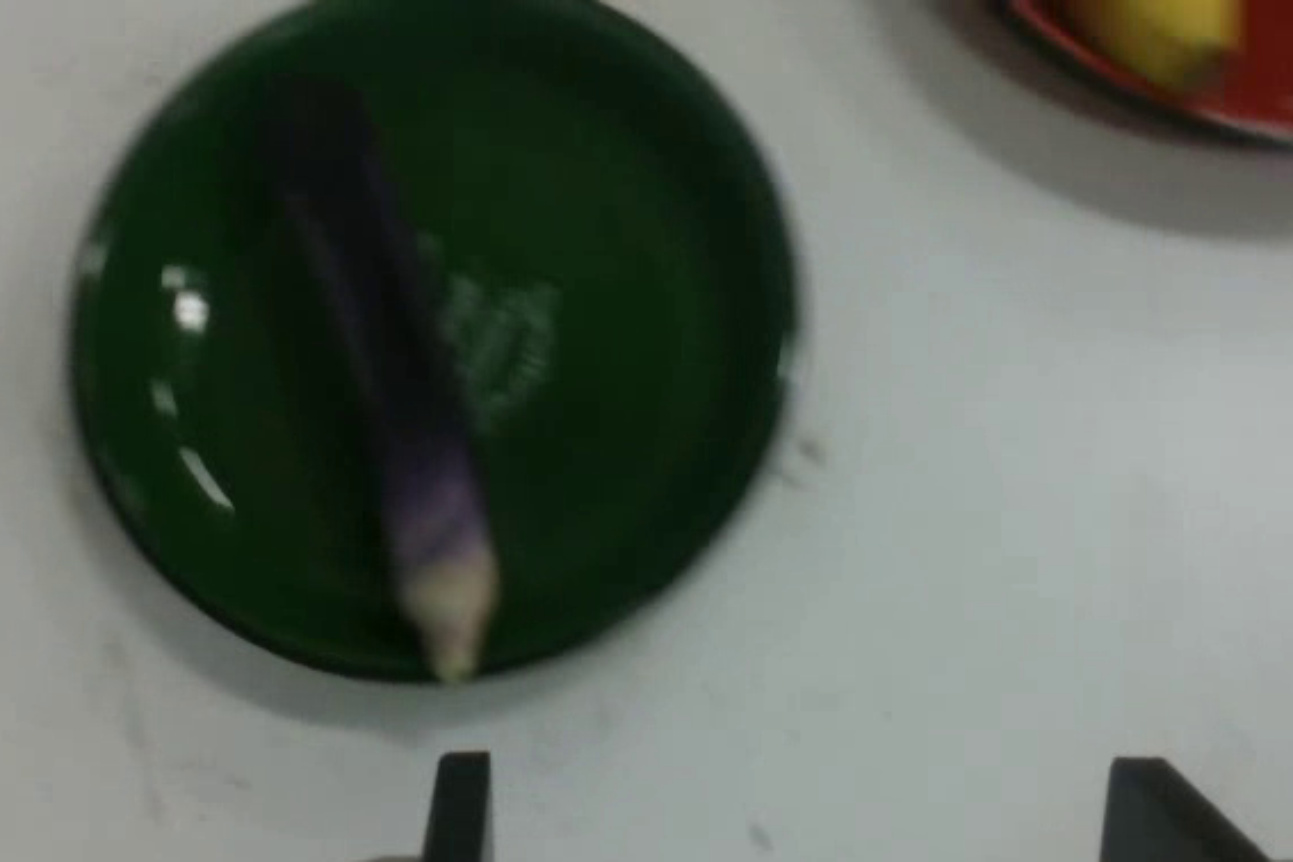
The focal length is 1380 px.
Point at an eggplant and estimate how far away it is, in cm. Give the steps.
Location: (338, 194)
Edges: (303, 80), (480, 658)
Span in the image = √((480 - 303)² + (658 - 80)²) = 604 px
True span ≈ 19.1 cm
Depth = focal length · true span / span in the image = 1380 · 19.1 / 604 = 43.6 cm
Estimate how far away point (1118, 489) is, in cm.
40.9
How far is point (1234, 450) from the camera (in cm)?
40.7
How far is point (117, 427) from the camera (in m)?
0.420
